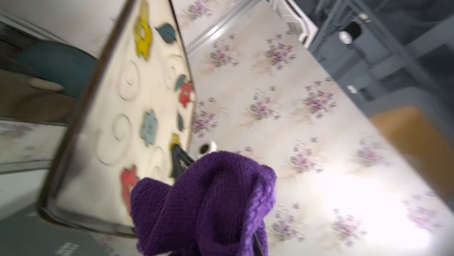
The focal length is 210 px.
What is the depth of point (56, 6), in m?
0.40
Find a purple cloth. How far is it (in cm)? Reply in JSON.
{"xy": [198, 218], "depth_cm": 8.1}
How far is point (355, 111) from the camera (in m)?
0.72
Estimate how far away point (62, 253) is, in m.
0.54
